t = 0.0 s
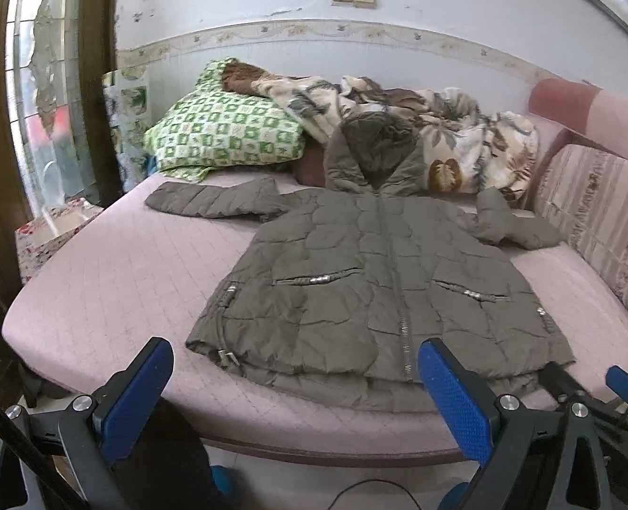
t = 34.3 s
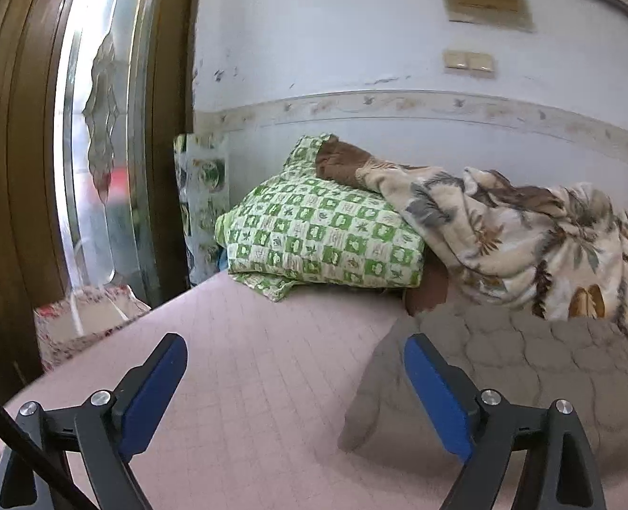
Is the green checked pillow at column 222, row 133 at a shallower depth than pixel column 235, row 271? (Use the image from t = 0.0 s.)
No.
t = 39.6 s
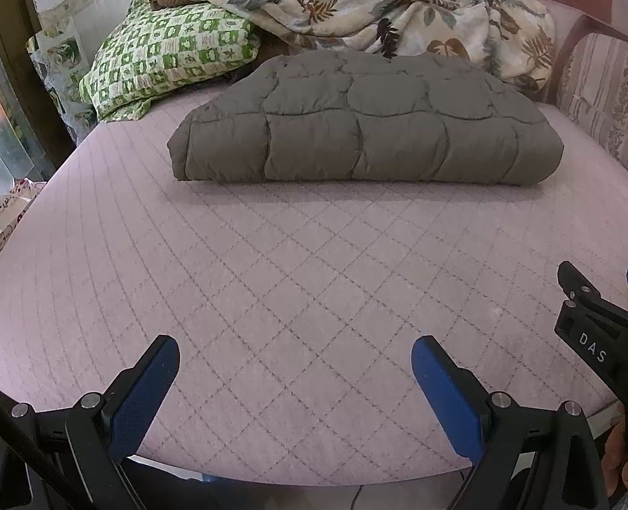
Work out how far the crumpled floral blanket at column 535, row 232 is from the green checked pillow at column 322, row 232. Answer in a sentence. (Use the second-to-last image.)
Measured in 3D, the distance from the crumpled floral blanket at column 535, row 232 to the green checked pillow at column 322, row 232 is 20.8 in.
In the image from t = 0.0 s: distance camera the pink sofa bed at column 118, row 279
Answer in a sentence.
Looking through the camera, the pink sofa bed at column 118, row 279 is about 17.5 in away.
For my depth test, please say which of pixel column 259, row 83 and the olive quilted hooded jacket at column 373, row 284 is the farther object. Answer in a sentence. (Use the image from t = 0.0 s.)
Given pixel column 259, row 83 and the olive quilted hooded jacket at column 373, row 284, the farther one from the lens is pixel column 259, row 83.
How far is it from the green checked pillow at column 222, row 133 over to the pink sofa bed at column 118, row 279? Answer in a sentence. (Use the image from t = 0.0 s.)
The real-world distance between the green checked pillow at column 222, row 133 and the pink sofa bed at column 118, row 279 is approximately 21.1 in.
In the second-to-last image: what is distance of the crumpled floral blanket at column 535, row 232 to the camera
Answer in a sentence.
The depth of the crumpled floral blanket at column 535, row 232 is 21.9 in.
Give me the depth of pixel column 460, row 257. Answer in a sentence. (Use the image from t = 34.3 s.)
Seen from the camera, pixel column 460, row 257 lies at a depth of 22.2 in.
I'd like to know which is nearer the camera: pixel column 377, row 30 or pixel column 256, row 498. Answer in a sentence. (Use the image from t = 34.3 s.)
Of pixel column 377, row 30 and pixel column 256, row 498, the one in front from the camera's view is pixel column 256, row 498.
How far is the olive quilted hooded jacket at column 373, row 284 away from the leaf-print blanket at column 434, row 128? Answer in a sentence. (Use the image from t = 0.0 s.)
Measured in 3D, the distance from the olive quilted hooded jacket at column 373, row 284 to the leaf-print blanket at column 434, row 128 is 27.4 in.
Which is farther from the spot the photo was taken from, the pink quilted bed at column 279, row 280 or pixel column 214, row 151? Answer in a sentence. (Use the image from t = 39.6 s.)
Seen from the camera, of the pink quilted bed at column 279, row 280 and pixel column 214, row 151 the further one is pixel column 214, row 151.
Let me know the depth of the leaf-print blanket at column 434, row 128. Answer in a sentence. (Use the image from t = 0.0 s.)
The camera sees the leaf-print blanket at column 434, row 128 at a depth of 33.1 in.
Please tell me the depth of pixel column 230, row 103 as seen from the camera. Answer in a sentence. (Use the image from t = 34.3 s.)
Relative to the camera, pixel column 230, row 103 sits at a depth of 41.1 in.
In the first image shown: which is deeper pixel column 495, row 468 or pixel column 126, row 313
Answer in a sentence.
Of pixel column 495, row 468 and pixel column 126, row 313, the one farther from the camera is pixel column 126, row 313.
